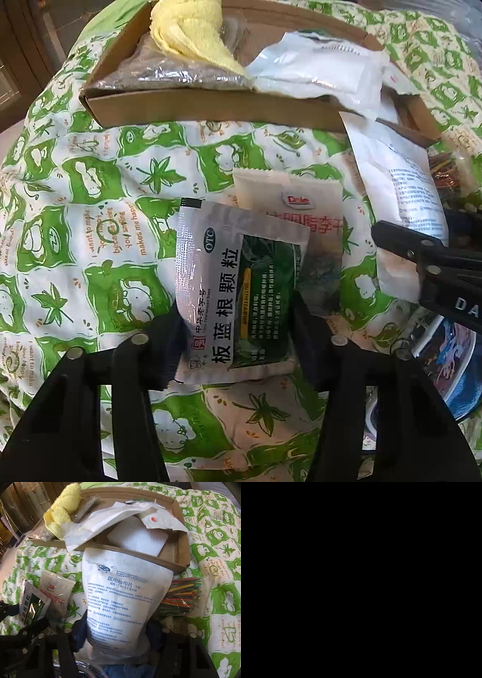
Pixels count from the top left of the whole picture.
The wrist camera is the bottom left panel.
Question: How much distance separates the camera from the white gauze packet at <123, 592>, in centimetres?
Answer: 8.1 centimetres.

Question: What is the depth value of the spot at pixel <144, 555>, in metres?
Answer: 0.100 metres.

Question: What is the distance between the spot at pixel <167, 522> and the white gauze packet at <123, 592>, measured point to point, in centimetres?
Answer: 12.4 centimetres.

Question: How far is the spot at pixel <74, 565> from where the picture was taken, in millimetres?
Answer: 129 millimetres.

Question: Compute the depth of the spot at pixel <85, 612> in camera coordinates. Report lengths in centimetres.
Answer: 9.3 centimetres.

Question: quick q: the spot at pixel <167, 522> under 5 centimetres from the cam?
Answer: No.

